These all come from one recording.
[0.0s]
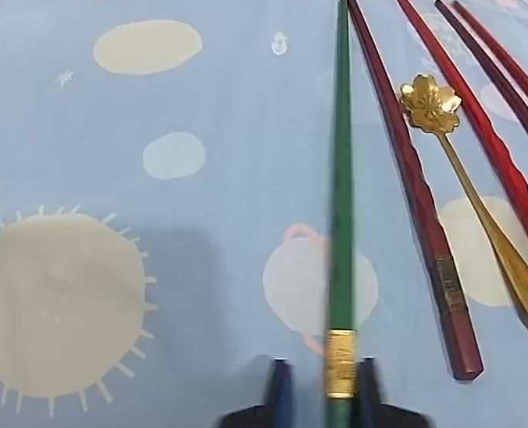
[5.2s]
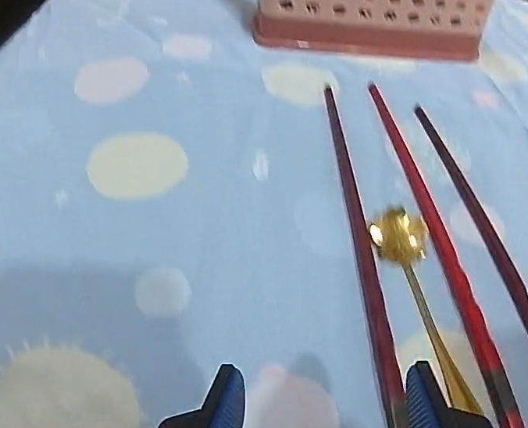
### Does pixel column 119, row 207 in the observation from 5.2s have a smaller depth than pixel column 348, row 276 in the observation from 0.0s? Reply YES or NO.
NO

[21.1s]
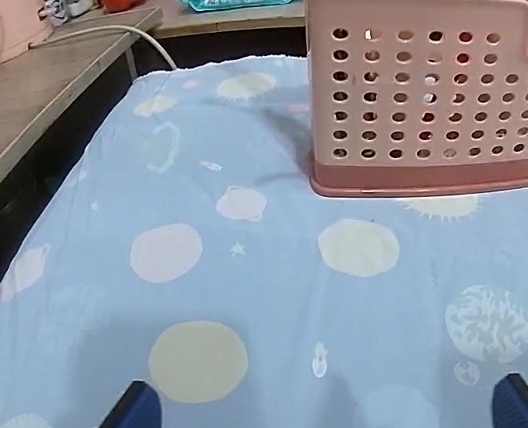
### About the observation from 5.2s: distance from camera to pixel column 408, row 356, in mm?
174

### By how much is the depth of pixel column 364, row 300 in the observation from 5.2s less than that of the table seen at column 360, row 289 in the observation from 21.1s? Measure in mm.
74

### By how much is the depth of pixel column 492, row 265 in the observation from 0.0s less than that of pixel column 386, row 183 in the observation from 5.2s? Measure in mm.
94

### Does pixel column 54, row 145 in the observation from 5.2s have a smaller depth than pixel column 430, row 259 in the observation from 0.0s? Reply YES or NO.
NO

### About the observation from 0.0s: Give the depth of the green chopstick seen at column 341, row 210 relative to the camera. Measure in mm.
159

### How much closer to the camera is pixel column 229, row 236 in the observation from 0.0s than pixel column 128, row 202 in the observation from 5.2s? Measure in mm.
73

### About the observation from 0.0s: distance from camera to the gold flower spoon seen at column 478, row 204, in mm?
163

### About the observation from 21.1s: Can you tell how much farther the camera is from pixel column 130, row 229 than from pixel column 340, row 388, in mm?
104

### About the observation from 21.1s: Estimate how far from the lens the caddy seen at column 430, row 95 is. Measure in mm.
288

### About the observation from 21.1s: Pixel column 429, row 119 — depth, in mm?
296

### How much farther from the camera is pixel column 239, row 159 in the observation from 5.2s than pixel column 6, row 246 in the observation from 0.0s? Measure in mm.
100

